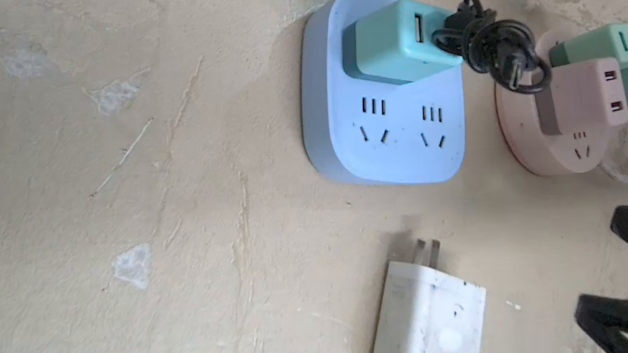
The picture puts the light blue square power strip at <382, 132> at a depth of 10 in.
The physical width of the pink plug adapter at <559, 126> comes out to 3 in.
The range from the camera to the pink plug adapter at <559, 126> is 14 in.
